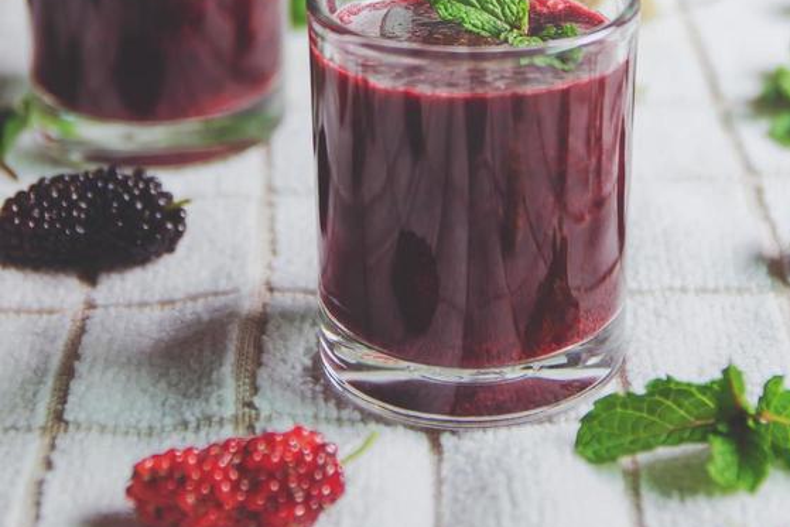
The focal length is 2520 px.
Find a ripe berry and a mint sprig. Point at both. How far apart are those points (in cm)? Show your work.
Ripe berry: pixel (238, 489), depth ≈ 44.9 cm
Mint sprig: pixel (749, 431), depth ≈ 46.9 cm
Difference across the image ≈ 9.4 cm
Depth difference = 46.9 - 44.9 = 2.0 cm
Total distance = sqrt(difference across the image^2 + depth difference^2) = sqrt(9.4^2 + 2.0^2) = 9.6 cm
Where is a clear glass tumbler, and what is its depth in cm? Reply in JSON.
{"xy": [471, 182], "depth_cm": 47.1}
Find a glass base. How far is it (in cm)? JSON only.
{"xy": [468, 383], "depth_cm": 48.0}
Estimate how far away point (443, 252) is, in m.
0.477
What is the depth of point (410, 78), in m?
0.469
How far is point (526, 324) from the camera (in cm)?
48.0
